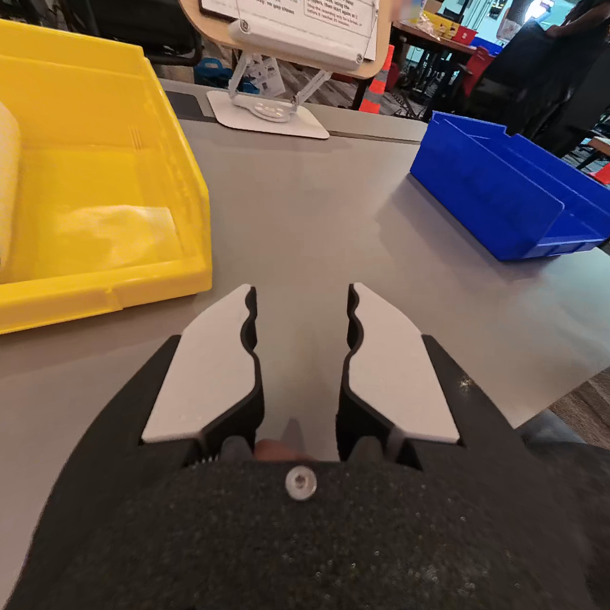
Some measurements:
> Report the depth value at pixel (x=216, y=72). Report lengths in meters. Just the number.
1.8
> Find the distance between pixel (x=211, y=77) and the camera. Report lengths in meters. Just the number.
1.8
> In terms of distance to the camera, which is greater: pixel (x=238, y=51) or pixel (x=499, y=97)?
pixel (x=499, y=97)
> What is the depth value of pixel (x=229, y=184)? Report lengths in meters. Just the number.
0.3
